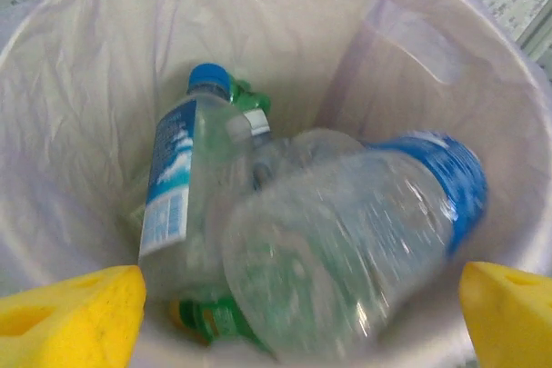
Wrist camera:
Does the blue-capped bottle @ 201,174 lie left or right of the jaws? Left
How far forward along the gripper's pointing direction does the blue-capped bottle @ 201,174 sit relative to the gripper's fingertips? 10.3cm
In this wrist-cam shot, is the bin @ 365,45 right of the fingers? Yes
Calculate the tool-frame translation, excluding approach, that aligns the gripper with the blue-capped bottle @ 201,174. 5.5cm to the left, 2.6cm down
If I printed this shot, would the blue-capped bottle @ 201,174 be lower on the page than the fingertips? No
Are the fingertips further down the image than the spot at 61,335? No
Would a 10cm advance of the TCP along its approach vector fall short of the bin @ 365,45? Yes
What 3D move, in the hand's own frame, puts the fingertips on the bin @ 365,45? 5.2cm to the right, 2.4cm up, 22.6cm forward
